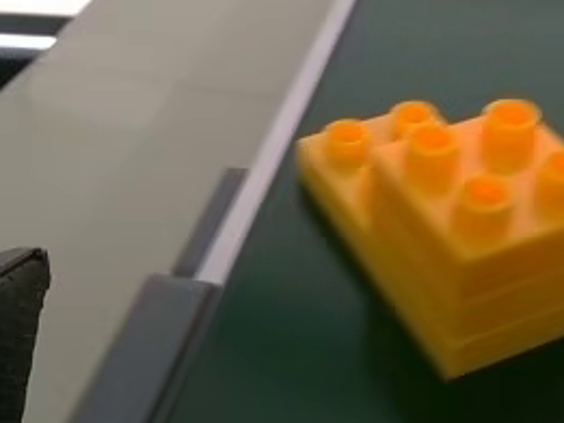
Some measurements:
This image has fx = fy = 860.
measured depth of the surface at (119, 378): 14.0 cm
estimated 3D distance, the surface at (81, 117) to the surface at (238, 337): 21.4 cm
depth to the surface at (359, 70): 22.0 cm
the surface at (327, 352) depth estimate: 14.6 cm
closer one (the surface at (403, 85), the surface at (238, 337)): the surface at (238, 337)
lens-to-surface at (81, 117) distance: 34.1 cm
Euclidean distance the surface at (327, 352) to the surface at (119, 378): 3.5 cm
